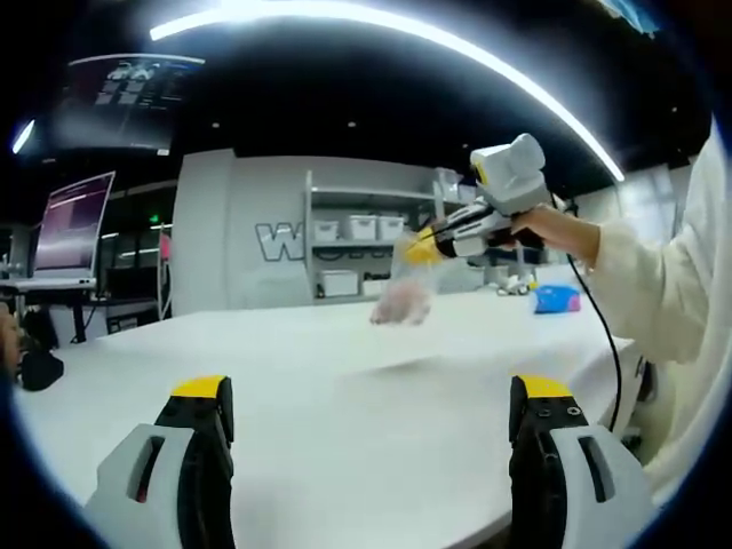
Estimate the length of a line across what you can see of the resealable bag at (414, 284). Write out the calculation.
Physical span ≈ 5.7 cm
Edge pixels: (391, 276), (436, 292)
Span in the image = √((436 - 391)² + (292 - 276)²) = 48 px
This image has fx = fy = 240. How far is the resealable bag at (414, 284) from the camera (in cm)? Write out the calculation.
Distance from the camera = focal length × physical span / span in the image = 240 × 5.7 / 48 = 28.5 cm
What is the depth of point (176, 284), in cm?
201.2
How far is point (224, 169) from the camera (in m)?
2.313
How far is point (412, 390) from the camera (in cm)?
21.2
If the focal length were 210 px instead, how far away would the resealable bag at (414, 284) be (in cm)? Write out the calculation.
Distance from the camera = focal length × physical span / span in the image = 210 × 5.7 / 48 = 24.9 cm
